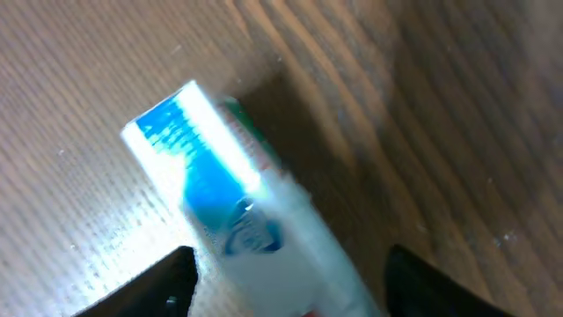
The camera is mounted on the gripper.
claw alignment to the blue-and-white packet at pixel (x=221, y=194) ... 1.5 centimetres to the left, then 3.1 centimetres up
